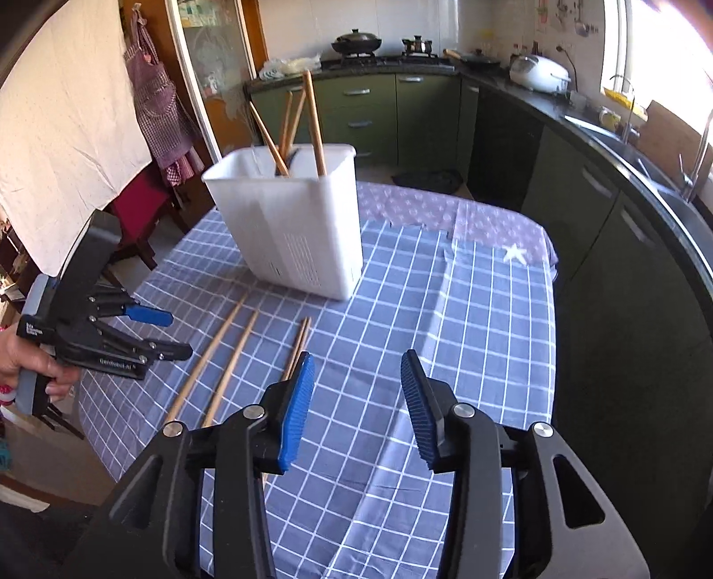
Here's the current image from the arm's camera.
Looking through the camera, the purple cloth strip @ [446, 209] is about 39 centimetres away.
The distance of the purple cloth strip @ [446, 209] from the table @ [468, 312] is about 19 centimetres.
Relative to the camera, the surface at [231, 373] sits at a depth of 26 centimetres.
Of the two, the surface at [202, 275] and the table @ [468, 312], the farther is the surface at [202, 275].
